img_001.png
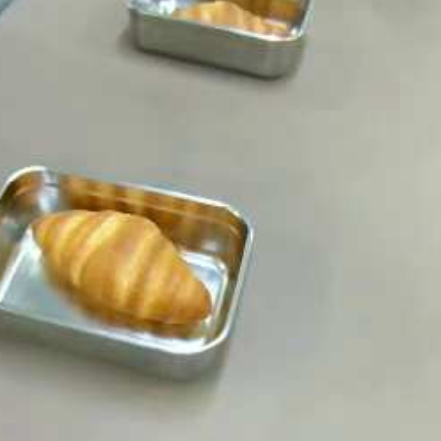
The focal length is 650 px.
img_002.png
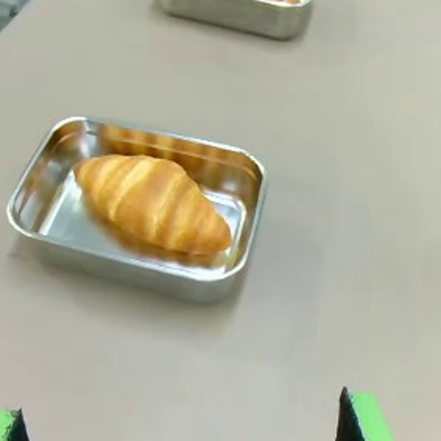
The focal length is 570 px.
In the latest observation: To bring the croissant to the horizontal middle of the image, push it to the right.
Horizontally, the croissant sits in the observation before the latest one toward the left.
